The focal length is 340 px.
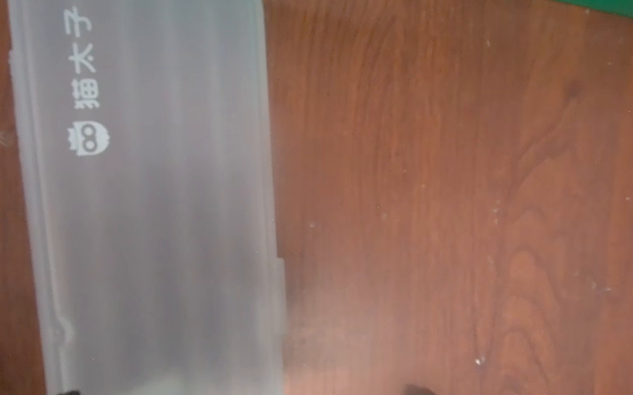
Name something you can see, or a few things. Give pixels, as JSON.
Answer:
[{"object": "clear pencil case", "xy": [144, 160]}]

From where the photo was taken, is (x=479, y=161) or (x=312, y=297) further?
(x=479, y=161)

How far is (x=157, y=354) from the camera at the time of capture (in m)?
0.102

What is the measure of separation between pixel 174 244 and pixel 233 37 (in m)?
0.065

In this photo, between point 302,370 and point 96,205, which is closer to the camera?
point 96,205

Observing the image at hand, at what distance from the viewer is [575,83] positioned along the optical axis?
18.8cm

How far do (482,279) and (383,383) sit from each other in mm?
63

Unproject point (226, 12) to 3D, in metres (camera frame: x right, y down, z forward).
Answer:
(-0.029, -0.055, 0.106)

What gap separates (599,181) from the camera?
19.7cm

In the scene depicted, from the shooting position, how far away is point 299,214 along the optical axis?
13.4 cm

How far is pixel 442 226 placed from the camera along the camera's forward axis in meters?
0.161

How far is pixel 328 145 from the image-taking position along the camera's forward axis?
5.45 inches

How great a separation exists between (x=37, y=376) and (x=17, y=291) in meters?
0.029

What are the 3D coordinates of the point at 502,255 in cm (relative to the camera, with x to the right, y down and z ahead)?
(8.1, 2.5, 17.6)

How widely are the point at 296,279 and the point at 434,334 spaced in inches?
2.76

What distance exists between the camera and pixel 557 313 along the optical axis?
190mm

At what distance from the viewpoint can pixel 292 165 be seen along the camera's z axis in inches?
5.21
